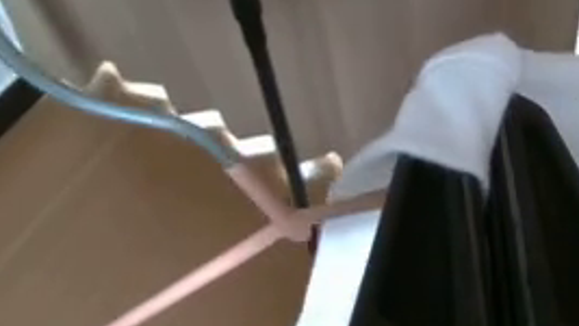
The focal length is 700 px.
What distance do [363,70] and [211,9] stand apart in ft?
1.08

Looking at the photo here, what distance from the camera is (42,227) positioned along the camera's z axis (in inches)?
69.88

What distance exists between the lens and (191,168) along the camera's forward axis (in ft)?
5.92

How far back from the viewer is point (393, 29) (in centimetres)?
108.5

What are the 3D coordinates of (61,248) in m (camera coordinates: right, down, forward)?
(-0.503, 0.192, 1.724)

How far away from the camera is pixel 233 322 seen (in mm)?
1521

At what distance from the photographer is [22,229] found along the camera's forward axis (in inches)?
70.11

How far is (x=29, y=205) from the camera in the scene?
1820mm

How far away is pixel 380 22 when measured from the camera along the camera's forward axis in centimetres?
109.2

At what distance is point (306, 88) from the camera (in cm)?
137.2

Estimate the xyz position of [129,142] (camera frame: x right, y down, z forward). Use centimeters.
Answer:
(-39.6, -5.6, 189.7)

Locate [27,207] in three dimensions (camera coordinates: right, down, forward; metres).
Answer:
(-0.610, 0.103, 1.817)

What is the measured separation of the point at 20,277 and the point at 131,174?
0.33 metres

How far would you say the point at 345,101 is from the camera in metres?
1.33
